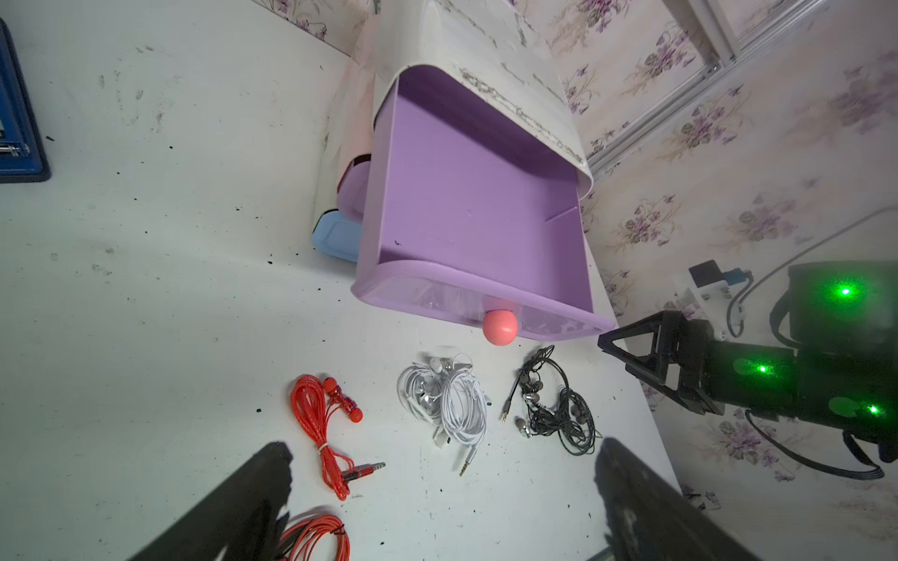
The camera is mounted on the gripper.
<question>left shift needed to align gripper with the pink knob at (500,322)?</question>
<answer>no</answer>
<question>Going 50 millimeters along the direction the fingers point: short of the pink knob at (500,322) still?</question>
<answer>yes</answer>
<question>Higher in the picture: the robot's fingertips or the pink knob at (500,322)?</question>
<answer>the pink knob at (500,322)</answer>
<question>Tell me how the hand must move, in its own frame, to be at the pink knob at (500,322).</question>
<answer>37 millimeters right, then 29 millimeters down, then 108 millimeters forward</answer>
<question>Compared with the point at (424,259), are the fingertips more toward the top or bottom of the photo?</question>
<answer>bottom</answer>
